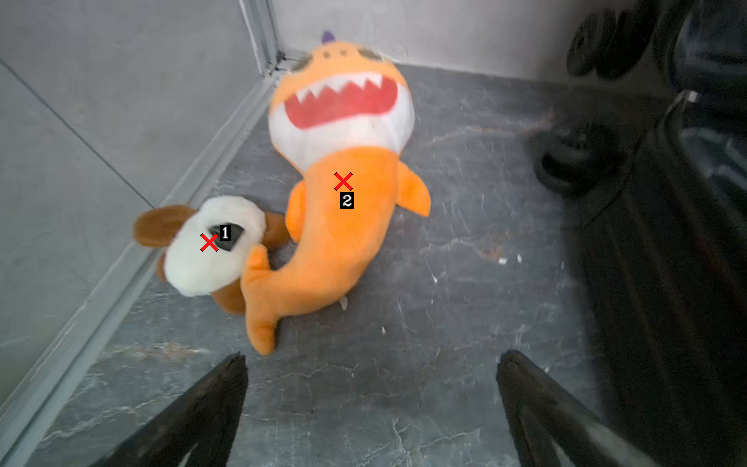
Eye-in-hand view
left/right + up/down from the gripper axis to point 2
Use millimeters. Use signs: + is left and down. [18, -37]
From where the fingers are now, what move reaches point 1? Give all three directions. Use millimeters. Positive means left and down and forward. [107, -1, 87]
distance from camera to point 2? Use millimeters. 165
